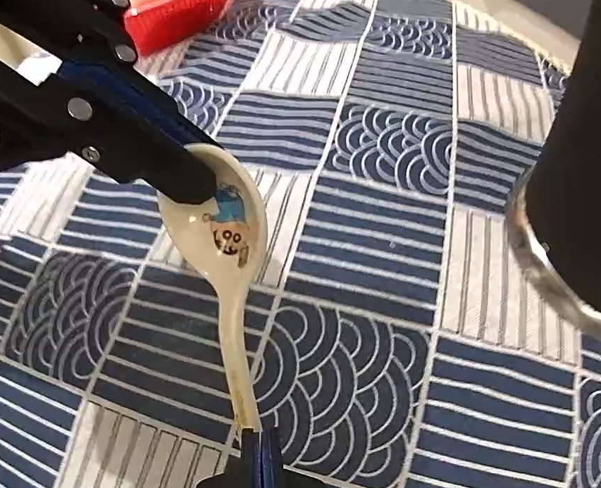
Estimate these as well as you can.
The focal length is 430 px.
When you look at this photo, can you tell me which of the two, the spot at x=355, y=30 or the spot at x=44, y=448, is positioned farther away from the camera that took it?
Answer: The spot at x=355, y=30.
Check: the spot at x=127, y=220 nearer than 18 cm to camera? Answer yes or no.
Answer: No.
Compute the norm of the vector from the spot at x=597, y=456 to the spot at x=127, y=220.
Answer: 26.9 cm.
Depth to the spot at x=196, y=445, please.
Answer: 16.1 cm.
What is the depth value of the spot at x=597, y=456?
Answer: 14.1 cm.
